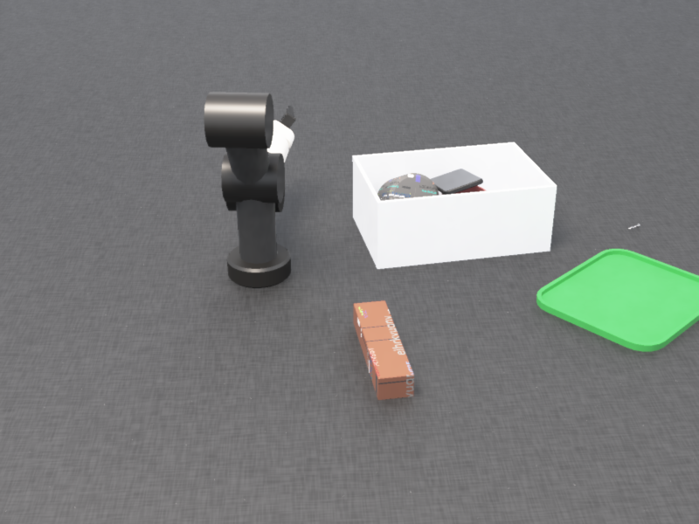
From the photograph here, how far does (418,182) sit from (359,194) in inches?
4.75

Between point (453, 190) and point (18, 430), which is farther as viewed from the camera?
point (453, 190)

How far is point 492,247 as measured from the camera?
156.2 cm

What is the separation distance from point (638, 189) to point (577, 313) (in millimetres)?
506

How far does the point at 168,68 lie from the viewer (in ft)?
8.293

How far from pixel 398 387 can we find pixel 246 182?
0.403m

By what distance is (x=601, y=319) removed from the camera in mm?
1390

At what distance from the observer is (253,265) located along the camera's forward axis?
1480 millimetres

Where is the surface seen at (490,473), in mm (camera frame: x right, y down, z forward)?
(166, 249, 1099)

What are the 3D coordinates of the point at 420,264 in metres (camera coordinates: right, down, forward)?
(0.118, 0.004, 1.549)

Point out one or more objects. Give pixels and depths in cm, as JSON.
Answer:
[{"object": "phone", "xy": [456, 182], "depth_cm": 157.2}]

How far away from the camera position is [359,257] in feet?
5.163

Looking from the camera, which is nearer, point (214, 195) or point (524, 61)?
point (214, 195)

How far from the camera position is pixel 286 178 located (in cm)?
186.7

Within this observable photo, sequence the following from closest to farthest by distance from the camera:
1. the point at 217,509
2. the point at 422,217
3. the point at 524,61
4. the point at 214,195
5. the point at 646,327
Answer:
1. the point at 217,509
2. the point at 646,327
3. the point at 422,217
4. the point at 214,195
5. the point at 524,61

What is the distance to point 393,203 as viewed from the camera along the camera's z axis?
1.486m

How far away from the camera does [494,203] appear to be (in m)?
1.523

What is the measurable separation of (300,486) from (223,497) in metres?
0.089
